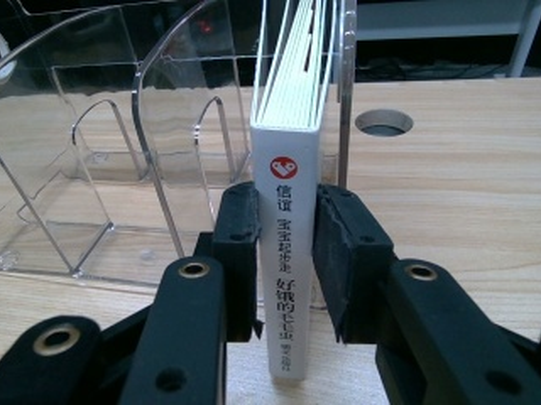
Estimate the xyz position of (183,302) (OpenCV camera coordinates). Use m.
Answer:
(-0.015, 0.017, 0.061)

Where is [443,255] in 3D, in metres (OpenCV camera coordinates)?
(0.100, 0.031, 0.217)

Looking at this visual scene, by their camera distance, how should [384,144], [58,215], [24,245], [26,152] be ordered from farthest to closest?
[384,144] > [24,245] > [58,215] > [26,152]

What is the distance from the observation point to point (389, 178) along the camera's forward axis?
10.78 inches

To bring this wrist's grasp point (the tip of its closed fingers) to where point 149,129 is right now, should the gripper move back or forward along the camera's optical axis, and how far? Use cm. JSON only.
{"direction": "forward", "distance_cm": 3.4}

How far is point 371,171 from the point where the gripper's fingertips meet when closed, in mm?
187

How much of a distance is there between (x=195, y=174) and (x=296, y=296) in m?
0.102

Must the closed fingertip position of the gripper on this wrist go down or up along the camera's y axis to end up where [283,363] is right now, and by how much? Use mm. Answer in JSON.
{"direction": "down", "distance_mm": 65}

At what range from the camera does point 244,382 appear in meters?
0.172

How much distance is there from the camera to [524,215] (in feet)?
0.769

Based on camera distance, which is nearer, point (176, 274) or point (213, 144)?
point (176, 274)

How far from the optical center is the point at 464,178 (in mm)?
266

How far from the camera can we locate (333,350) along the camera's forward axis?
0.592ft

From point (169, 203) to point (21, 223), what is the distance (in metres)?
0.177

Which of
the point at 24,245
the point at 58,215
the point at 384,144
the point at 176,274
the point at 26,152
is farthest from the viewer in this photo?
the point at 384,144

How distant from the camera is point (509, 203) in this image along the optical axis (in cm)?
24.4

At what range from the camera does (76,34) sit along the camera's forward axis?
8.91 inches

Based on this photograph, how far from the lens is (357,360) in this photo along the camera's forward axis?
17.6 cm

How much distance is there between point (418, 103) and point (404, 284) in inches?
12.85

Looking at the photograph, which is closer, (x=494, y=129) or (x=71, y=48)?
(x=71, y=48)

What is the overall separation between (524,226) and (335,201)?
19.4cm

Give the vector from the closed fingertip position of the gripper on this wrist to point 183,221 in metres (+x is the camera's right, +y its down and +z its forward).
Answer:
(-0.048, 0.003, 0.069)

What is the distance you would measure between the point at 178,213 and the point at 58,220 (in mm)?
82

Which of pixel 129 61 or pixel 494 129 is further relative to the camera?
pixel 494 129

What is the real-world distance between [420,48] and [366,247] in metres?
1.899

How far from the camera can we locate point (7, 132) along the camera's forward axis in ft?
0.555

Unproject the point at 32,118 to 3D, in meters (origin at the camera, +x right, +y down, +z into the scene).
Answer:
(-0.125, -0.044, 0.187)
